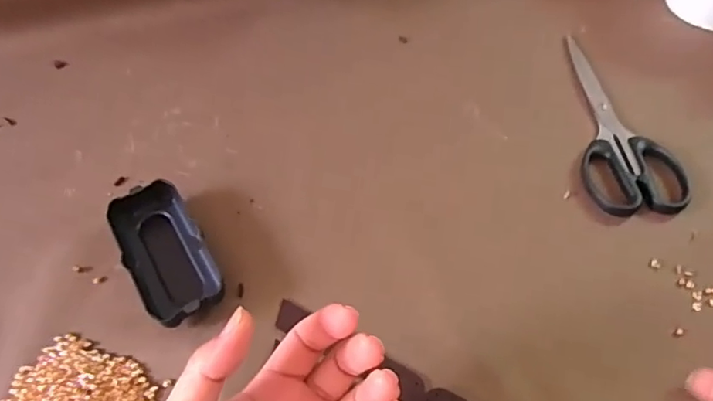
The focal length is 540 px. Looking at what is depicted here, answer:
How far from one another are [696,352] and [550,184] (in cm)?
14.7

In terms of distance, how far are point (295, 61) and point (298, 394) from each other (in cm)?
30.5

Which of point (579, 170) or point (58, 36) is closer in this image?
point (579, 170)

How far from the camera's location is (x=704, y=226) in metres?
0.40

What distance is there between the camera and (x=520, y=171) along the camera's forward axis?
1.401 ft

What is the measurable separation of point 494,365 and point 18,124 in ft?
1.42

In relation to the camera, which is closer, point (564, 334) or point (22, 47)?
point (564, 334)

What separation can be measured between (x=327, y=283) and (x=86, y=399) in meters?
0.16

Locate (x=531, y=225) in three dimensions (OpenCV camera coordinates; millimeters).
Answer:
(129, 19, 398)

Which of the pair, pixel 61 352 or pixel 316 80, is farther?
pixel 316 80

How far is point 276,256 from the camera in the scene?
390 mm

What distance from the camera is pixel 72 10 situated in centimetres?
50.3

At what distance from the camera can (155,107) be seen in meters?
0.47

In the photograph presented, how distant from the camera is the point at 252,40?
0.48m

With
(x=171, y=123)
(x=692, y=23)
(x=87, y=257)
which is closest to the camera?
(x=87, y=257)

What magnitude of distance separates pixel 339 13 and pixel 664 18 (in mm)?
325

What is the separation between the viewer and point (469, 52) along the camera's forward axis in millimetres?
502

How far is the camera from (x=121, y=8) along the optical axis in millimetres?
502

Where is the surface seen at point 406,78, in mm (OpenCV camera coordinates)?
(45, -109, 483)

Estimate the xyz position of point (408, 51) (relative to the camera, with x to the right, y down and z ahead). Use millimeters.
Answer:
(49, -140, 511)

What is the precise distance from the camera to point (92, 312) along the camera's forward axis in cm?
37.3

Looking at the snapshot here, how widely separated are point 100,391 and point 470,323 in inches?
9.32

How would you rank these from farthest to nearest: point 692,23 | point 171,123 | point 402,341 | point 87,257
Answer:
point 692,23 → point 171,123 → point 87,257 → point 402,341
